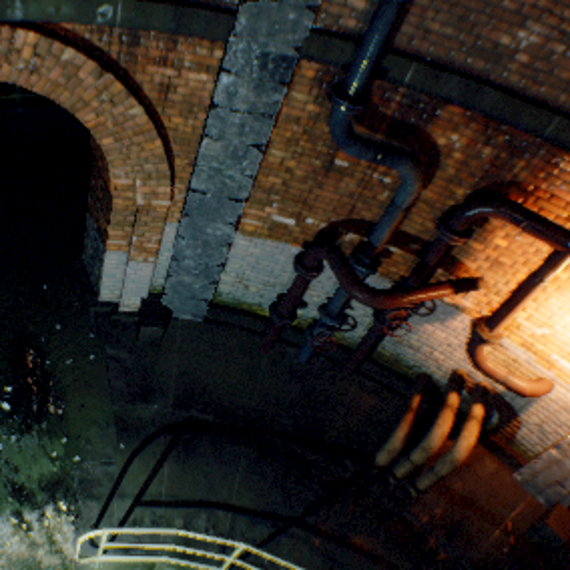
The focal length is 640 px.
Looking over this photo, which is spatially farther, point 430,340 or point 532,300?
point 430,340

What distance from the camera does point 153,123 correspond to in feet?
21.5

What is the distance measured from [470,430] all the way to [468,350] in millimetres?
1011

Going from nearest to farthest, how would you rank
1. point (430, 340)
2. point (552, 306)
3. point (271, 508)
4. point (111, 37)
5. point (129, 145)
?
point (111, 37) → point (129, 145) → point (552, 306) → point (271, 508) → point (430, 340)

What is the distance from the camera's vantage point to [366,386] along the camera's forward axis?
9472mm

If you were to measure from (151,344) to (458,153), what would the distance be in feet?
15.2

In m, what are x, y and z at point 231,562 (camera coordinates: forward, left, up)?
(7.65, 0.68, -3.38)

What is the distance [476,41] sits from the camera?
614 cm

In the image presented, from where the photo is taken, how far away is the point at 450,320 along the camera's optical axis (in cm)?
850

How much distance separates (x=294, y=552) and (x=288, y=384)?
2.31m

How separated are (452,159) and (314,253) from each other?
5.89ft

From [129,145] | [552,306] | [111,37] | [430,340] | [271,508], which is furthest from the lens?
[430,340]

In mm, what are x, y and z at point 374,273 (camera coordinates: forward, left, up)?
(7864, -991, 114)

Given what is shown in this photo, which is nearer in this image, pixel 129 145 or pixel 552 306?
pixel 129 145

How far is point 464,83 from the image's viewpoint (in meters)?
6.32

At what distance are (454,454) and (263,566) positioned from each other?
270 cm

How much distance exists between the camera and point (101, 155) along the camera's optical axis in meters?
7.36

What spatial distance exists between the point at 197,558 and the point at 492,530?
4012 millimetres

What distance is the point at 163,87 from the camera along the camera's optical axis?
641 cm

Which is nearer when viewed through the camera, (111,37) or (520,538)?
(111,37)

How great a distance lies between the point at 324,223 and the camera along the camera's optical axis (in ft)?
26.0

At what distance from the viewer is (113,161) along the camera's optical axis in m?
7.01

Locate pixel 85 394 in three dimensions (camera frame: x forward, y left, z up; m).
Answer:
(8.44, 2.77, -1.51)
